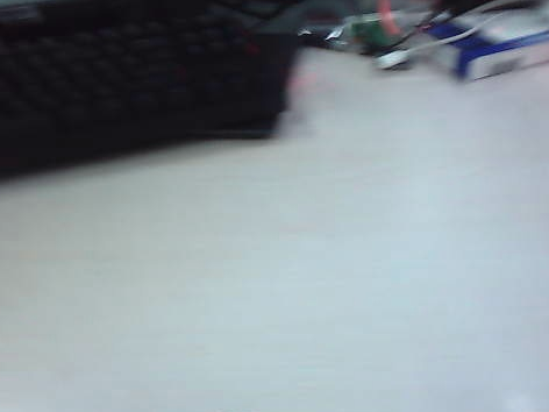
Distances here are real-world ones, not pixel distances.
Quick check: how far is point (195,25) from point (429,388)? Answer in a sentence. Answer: The vector from point (195,25) to point (429,388) has a length of 357 millimeters.
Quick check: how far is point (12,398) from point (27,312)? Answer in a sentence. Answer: The vector from point (12,398) to point (27,312) has a length of 52 millimeters.
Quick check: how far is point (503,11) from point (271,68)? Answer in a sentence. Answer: The vector from point (503,11) to point (271,68) has a length of 300 millimeters.
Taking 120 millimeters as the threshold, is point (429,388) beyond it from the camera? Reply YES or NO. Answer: YES.
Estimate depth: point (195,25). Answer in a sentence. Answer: The distance from the camera to point (195,25) is 461 millimeters.
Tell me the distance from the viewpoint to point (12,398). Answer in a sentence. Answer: In this image, the depth of point (12,398) is roughly 238 millimeters.
